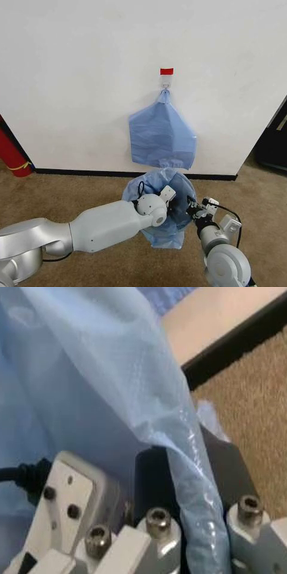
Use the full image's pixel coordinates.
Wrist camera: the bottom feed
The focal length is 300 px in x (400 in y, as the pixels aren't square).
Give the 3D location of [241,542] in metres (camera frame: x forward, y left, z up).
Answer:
(0.085, -0.028, -0.024)

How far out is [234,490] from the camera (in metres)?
0.10

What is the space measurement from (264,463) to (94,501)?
0.34 meters

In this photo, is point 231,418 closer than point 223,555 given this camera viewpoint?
No

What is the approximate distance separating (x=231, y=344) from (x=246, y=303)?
2.20 inches

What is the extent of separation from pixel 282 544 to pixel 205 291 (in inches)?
16.62

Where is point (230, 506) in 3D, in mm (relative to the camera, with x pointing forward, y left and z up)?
(93, -27, -18)

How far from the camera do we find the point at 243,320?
0.49 metres

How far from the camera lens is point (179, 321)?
47.4 centimetres

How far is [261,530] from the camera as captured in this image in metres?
0.08

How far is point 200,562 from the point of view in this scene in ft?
0.28

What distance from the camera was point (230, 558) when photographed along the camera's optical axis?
8.7 centimetres

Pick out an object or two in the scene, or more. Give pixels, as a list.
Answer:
- bag (39, 362)

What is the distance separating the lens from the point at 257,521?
8.7 cm

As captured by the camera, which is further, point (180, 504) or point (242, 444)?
point (242, 444)

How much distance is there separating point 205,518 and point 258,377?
0.45m

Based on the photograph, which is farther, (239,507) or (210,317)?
(210,317)

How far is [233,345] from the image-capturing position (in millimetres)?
509
